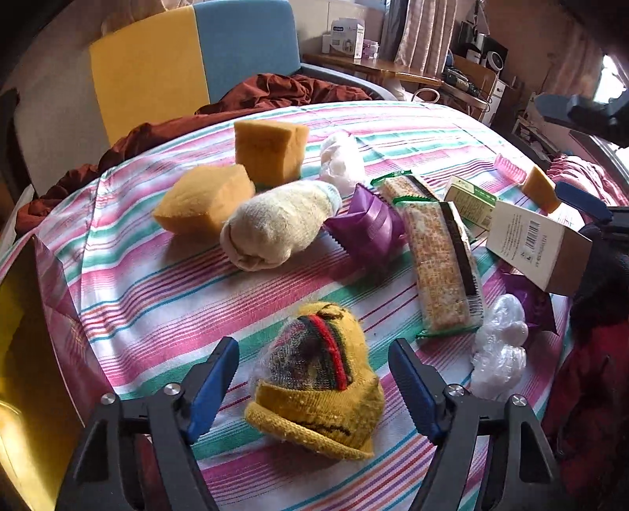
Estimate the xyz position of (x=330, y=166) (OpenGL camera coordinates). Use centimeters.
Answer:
(1.6, 9.9, -20.4)

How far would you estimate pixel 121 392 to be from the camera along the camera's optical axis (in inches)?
4.33

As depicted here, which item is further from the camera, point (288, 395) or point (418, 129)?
point (418, 129)

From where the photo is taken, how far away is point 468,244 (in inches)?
5.99

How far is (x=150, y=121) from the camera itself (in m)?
0.547

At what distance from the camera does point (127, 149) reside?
0.850 ft

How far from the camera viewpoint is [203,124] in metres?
0.306

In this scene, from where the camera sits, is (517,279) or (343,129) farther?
(343,129)

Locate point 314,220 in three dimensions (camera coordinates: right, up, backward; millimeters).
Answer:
(1, 34, -146)

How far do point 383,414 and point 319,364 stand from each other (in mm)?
67

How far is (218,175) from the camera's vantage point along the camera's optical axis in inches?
6.65

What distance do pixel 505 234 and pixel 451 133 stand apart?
13.60 inches

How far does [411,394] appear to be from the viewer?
0.273 feet

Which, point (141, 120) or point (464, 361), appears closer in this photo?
point (464, 361)

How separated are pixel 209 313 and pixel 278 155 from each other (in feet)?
0.472

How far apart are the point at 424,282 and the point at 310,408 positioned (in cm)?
10.6

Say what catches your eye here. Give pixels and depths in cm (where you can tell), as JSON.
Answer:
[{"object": "green box", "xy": [472, 201], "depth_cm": 19.9}, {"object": "striped tablecloth", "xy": [165, 315], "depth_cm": 14.0}, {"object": "purple packet", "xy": [366, 228], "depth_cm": 15.2}, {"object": "cream sock roll", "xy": [271, 228], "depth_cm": 12.9}, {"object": "gold box", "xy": [16, 354]}, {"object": "rolled yellow sock", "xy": [319, 389], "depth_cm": 8.4}]

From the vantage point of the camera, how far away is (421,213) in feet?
0.532
